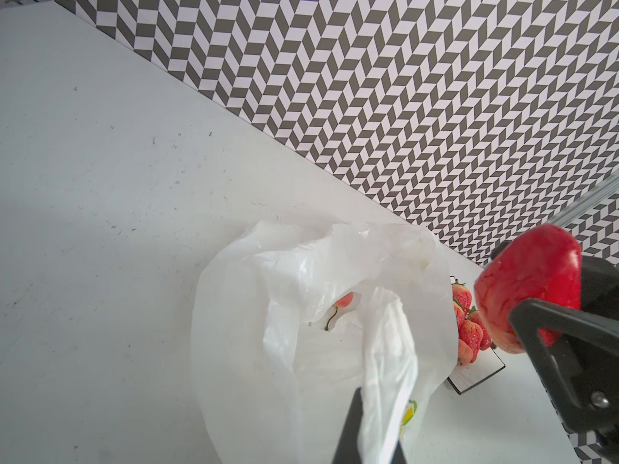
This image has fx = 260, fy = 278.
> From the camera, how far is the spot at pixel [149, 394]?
22.6 centimeters
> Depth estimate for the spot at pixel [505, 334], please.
13.4 centimeters
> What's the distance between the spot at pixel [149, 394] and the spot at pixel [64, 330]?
7.7 centimeters
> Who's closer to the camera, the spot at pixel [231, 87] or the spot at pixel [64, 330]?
the spot at pixel [64, 330]
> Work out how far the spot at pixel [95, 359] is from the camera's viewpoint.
22.7 centimeters
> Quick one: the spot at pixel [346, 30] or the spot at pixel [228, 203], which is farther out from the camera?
the spot at pixel [346, 30]
